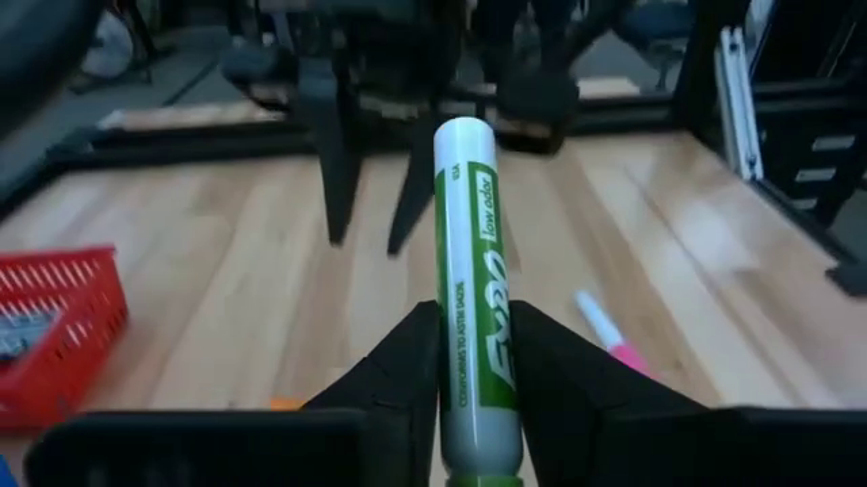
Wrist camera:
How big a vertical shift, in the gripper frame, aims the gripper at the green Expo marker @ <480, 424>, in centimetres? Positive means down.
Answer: 0.5
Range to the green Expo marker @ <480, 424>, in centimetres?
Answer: 8.4
